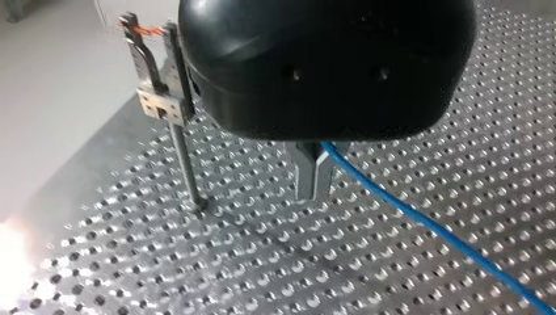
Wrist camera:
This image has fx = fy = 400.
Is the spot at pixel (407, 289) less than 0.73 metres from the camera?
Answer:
Yes.
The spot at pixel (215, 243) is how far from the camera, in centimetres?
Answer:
Around 31.9 centimetres.
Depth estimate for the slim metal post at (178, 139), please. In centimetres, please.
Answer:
Around 27.8 centimetres.
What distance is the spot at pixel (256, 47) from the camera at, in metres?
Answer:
Around 0.076 metres.
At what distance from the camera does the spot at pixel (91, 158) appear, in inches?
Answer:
Around 14.7 inches.
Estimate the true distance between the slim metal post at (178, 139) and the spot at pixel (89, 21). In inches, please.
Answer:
Around 69.7 inches.
